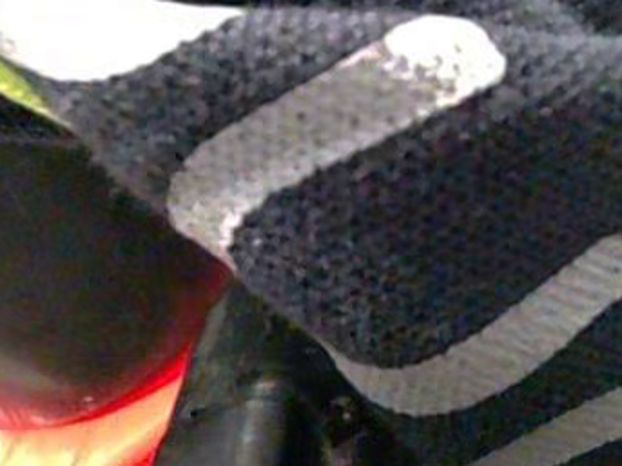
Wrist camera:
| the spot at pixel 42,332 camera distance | 332 millimeters |
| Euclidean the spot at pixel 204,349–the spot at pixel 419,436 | 21 millimeters |
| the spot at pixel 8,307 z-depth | 307 millimeters |
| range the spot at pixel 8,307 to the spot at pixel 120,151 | 276 millimeters |
